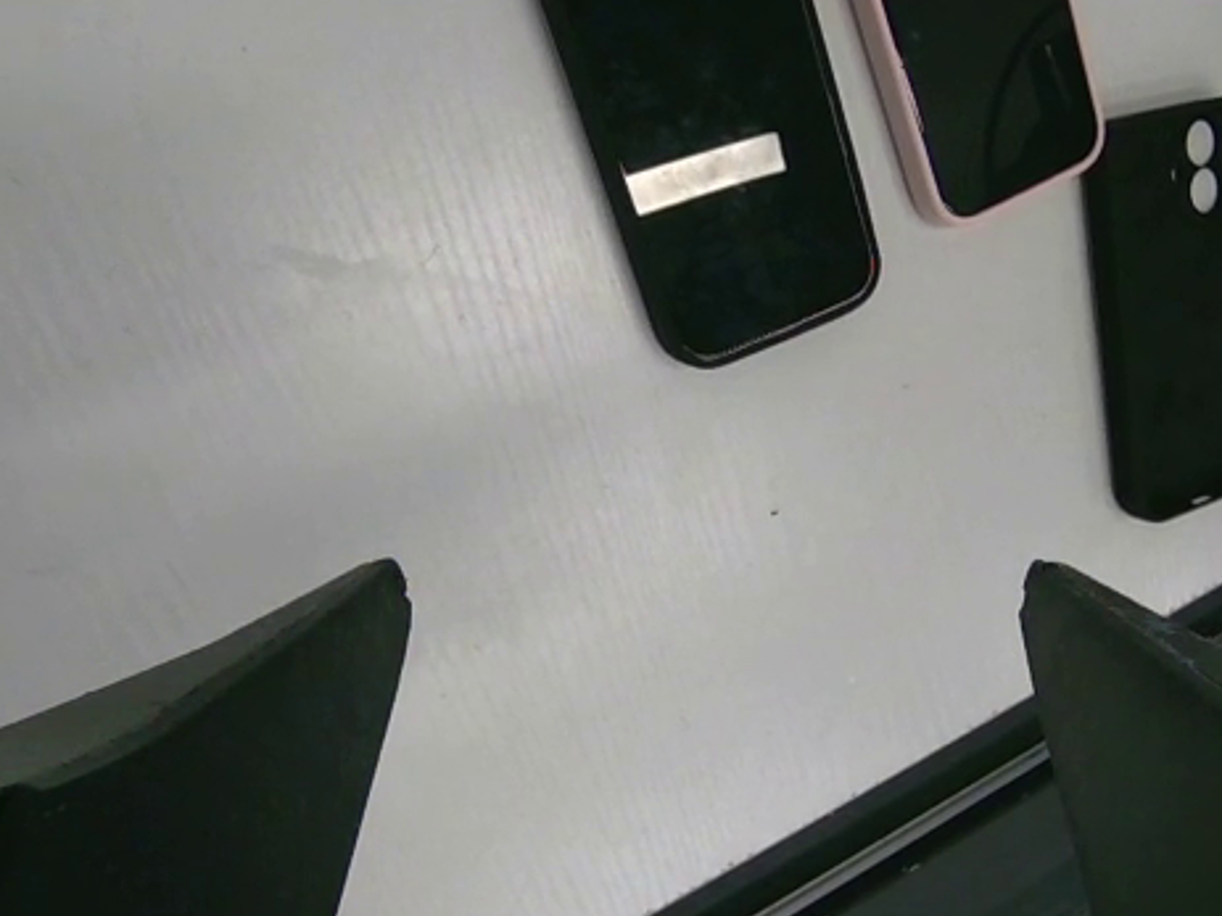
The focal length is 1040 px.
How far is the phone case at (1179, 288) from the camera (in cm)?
39.4
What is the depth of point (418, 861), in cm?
30.1
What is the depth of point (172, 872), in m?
0.087
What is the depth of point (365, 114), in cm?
26.2
